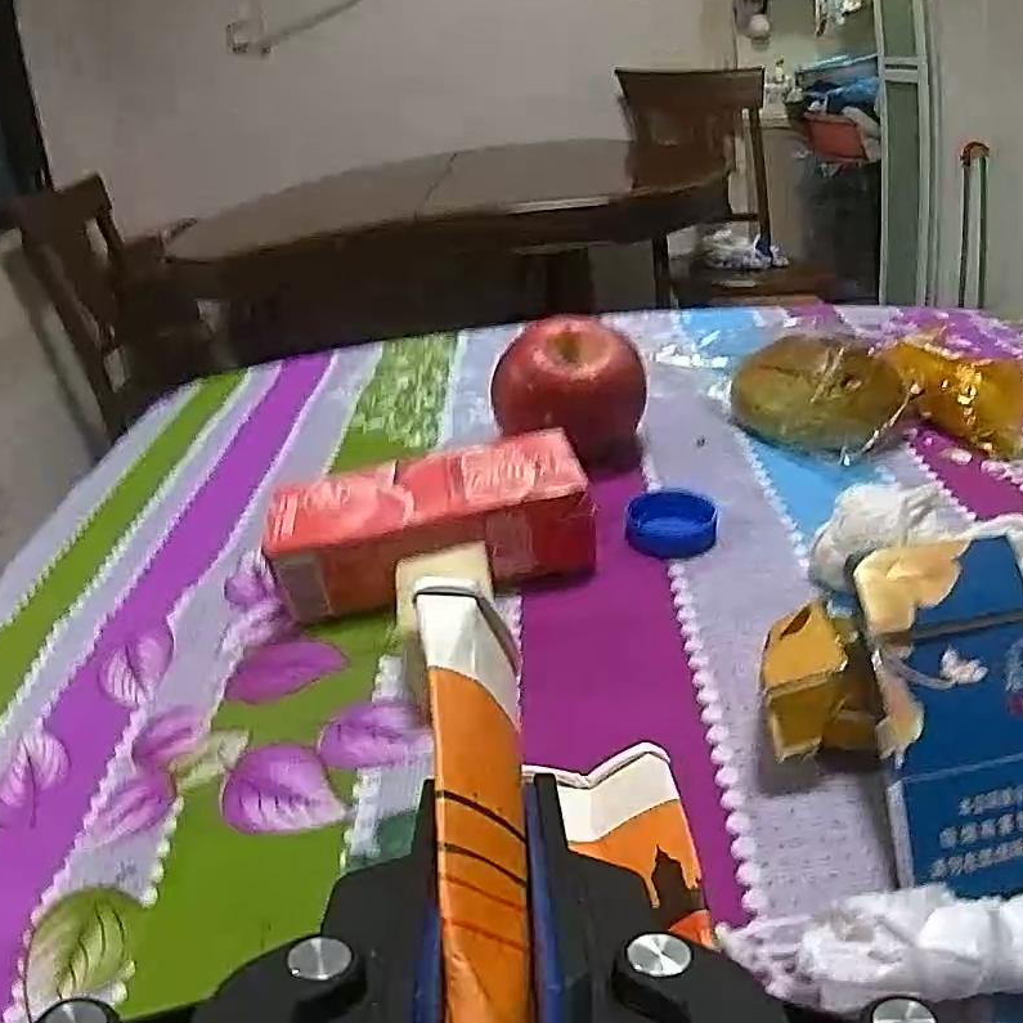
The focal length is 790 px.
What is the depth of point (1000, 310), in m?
2.050
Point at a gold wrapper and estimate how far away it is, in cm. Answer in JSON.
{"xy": [819, 680], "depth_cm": 21.0}
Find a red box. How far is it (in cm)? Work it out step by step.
Pixel: (433, 526)
Opposite edges: (264, 557), (587, 498)
Apparent span = √((587 - 264)² + (557 - 498)²) = 328 px
Actual span ≈ 13.1 cm
Depth = focal length · actual span / apparent span = 790 · 13.1 / 328 = 31.6 cm
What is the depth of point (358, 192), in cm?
145.3
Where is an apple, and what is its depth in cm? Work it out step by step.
Pixel: (568, 384)
Opposite edges: (490, 388), (645, 401)
Apparent span = √((645 - 490)² + (401 - 388)²) = 156 px
Actual span ≈ 7.9 cm
Depth = focal length · actual span / apparent span = 790 · 7.9 / 156 = 40.0 cm
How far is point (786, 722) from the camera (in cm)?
21.6
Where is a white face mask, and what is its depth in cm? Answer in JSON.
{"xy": [934, 945], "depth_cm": 15.2}
